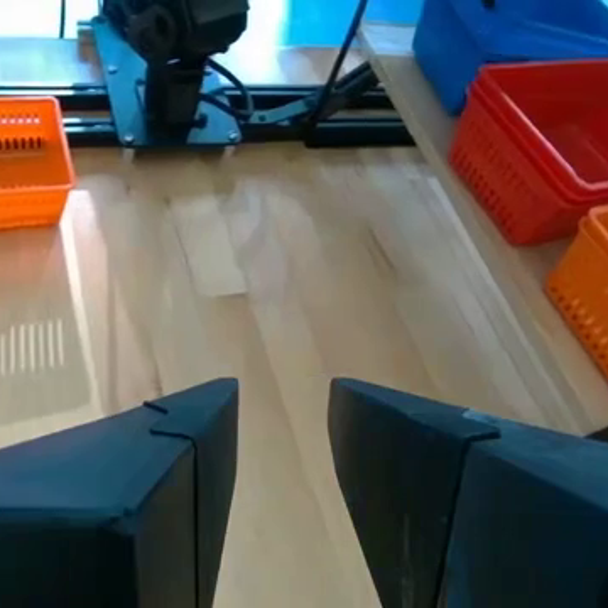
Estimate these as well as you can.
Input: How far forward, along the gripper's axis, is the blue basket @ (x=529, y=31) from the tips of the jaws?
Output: 14.3 inches
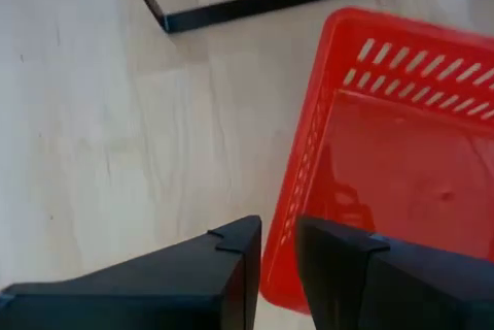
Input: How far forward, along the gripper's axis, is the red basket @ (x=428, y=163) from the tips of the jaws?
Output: 2.8 inches
